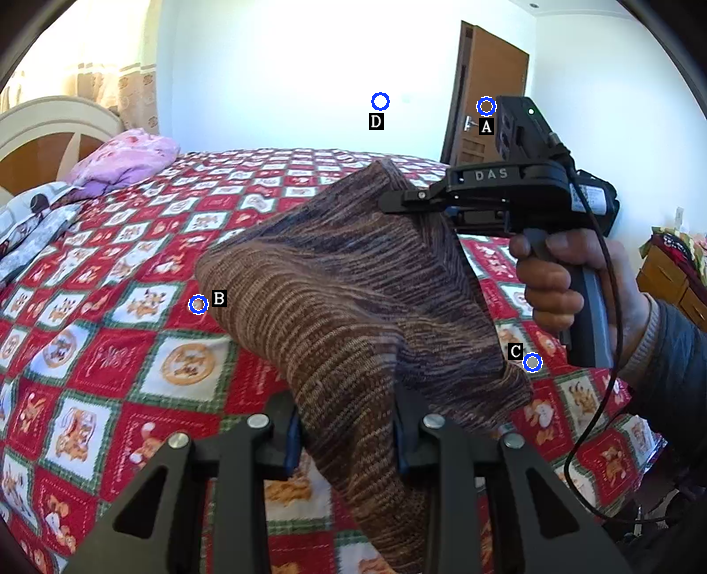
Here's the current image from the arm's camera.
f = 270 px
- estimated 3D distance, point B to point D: 2374mm.
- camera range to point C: 260mm.
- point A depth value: 1788mm.
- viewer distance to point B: 280mm.
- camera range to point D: 1845mm.
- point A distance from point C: 2681mm.
